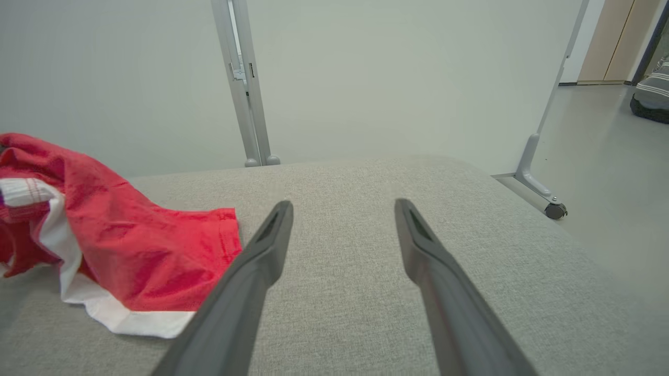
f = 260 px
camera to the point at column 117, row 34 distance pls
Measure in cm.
54.6
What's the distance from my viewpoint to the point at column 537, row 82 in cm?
79.3
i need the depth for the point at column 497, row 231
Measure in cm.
28.4
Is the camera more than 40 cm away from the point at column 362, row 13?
yes
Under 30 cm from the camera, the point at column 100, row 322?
yes
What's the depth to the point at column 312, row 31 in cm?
62.1
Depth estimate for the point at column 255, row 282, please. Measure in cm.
7.4
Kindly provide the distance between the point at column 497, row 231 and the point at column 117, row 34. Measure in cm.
80.8
